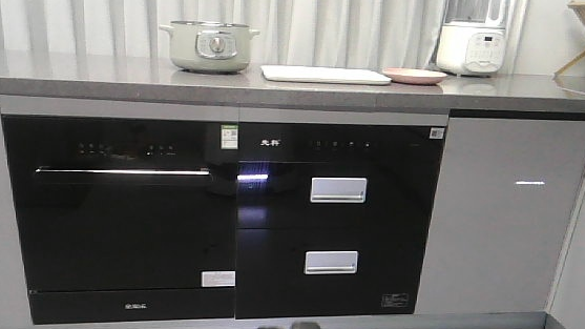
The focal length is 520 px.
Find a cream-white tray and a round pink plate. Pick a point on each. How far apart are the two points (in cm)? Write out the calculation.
Cream-white tray: pixel (326, 74), depth ≈ 165.2 cm
Round pink plate: pixel (416, 76), depth ≈ 155.5 cm
Offset across the image ≈ 26.4 cm
Depth offset = 165.2 - 155.5 = 9.7 cm
Total distance = sqrt(offset across the image^2 + depth offset^2) = sqrt(26.4^2 + 9.7^2) = 28.1 cm
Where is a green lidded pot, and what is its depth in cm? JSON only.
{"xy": [209, 45], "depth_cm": 149.1}
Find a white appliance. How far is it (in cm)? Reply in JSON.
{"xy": [471, 47], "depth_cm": 180.9}
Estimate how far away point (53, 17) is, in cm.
179.6
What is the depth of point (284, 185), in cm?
147.7
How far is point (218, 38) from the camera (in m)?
1.49
